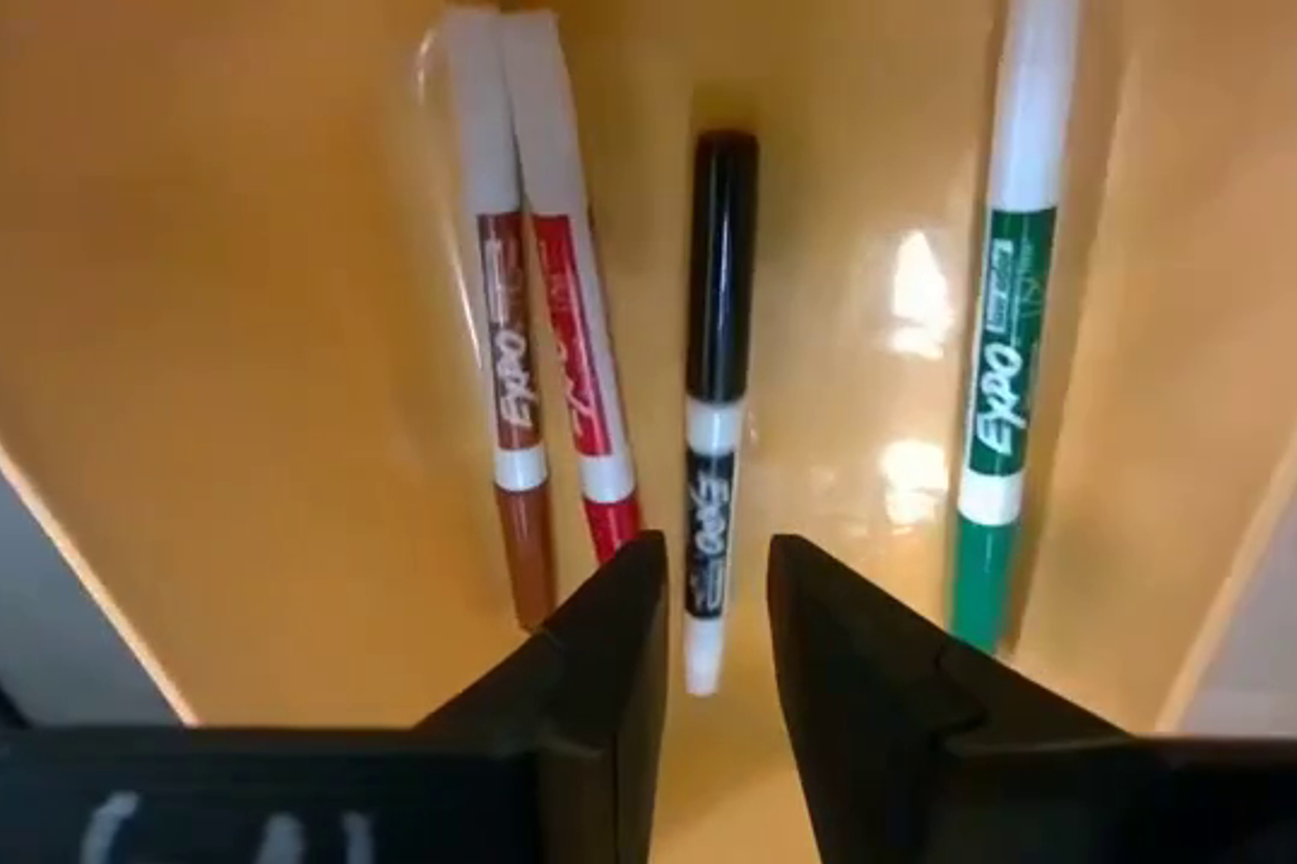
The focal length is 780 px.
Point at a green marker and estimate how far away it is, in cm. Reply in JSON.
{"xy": [1016, 160], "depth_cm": 11.3}
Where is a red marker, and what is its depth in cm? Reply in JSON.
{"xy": [523, 68], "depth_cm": 11.9}
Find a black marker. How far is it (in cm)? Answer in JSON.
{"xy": [727, 148], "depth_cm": 12.2}
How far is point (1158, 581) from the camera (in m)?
0.116
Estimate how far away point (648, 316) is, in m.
0.145
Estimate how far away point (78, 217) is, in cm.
8.0
